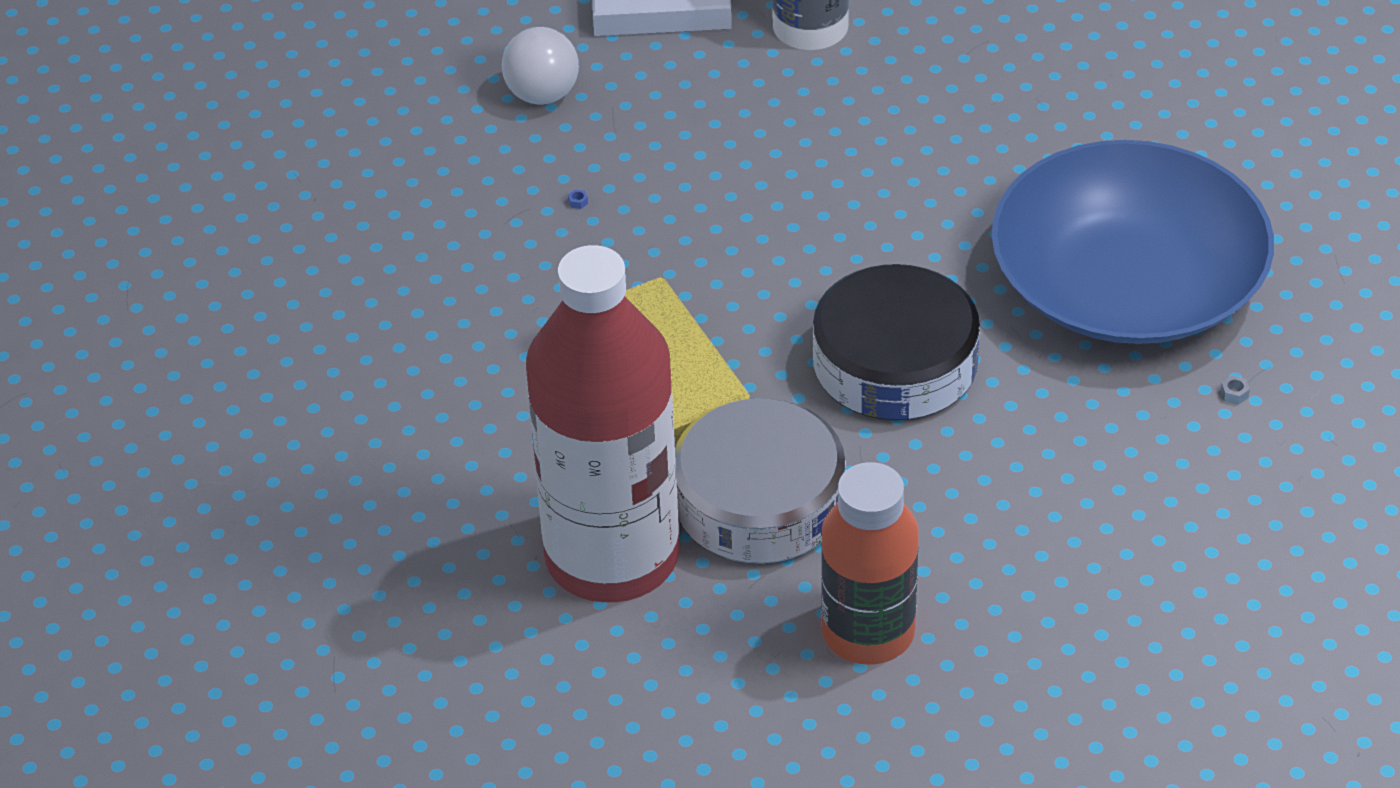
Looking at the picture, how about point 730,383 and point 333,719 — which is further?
point 730,383

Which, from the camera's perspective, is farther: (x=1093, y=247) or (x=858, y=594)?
(x=1093, y=247)

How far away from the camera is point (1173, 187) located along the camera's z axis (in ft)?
5.77

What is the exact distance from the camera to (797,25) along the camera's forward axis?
1.85m

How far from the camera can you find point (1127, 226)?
5.766ft

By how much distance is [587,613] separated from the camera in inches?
62.73

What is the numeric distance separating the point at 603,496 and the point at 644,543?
45 millimetres

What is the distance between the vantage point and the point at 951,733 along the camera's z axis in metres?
1.54

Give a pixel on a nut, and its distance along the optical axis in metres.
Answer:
(1235,384), 1.679 metres

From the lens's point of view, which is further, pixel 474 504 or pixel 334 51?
pixel 334 51

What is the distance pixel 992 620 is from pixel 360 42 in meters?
0.55

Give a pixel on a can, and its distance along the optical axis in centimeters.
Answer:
(757,479), 160.2 centimeters

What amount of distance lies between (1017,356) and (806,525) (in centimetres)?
17.6

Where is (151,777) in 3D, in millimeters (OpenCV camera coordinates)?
(-256, 179, 1534)

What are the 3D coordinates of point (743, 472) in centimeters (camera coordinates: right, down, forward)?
(2.1, 3.8, 160.5)

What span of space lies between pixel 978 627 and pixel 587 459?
212mm

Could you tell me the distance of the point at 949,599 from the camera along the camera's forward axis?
1593 mm

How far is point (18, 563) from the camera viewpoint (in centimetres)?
162.4

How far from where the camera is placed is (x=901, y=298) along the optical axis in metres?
1.68
